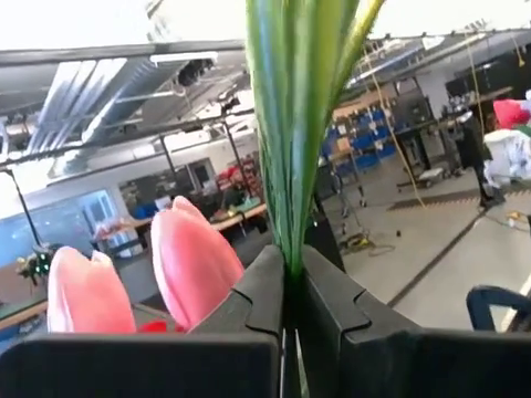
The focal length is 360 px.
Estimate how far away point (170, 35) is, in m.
3.062
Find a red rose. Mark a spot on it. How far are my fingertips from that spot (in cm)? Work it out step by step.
Where the fingertips would meet: at (290, 264), depth ≈ 11.0 cm
Red rose: at (511, 115), depth ≈ 47.8 cm
Forward = object depth − fingertip depth = 47.8 − 11.0 = 36.8 cm
Right of the fingertips ≈ 33.3 cm
Down from the fingertips ≈ -13.6 cm
Distance = √(forward² + right² + down²) = √(36.8² + 33.3² + (-13.6)²) = 51.5 cm
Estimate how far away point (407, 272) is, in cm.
290.3
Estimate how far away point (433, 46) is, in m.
4.619
